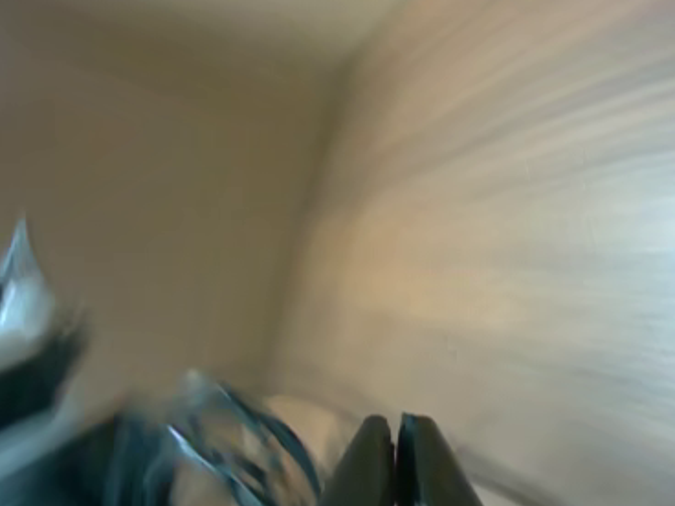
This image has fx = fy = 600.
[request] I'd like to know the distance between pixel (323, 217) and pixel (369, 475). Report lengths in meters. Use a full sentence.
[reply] From pixel (323, 217) to pixel (369, 475) it is 0.809 metres.
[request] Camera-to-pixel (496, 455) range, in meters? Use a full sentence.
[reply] Pixel (496, 455) is at a depth of 0.358 metres.
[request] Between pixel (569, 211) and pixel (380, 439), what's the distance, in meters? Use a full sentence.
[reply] The segment joining pixel (569, 211) and pixel (380, 439) has a length of 0.296 metres.
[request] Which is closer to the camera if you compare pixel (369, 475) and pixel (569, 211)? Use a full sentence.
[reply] The nearer to the camera, of pixel (369, 475) and pixel (569, 211), is pixel (369, 475).
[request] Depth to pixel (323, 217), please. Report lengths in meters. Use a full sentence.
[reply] The distance from the camera to pixel (323, 217) is 0.876 metres.
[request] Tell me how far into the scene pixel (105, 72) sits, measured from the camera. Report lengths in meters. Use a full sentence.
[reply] The camera is separated from pixel (105, 72) by 0.916 metres.
